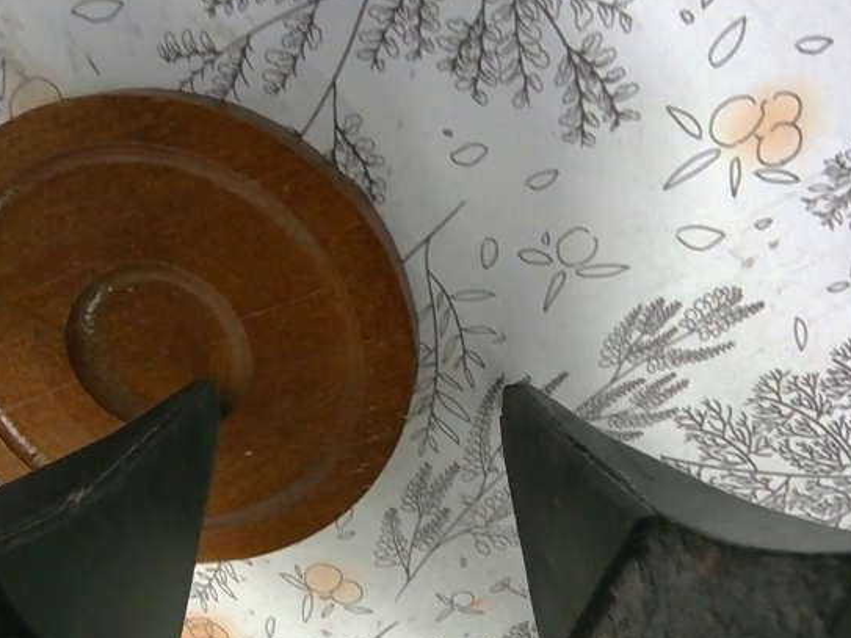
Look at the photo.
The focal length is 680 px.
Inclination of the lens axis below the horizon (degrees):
67 degrees
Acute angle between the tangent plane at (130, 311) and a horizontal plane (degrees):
1 degree
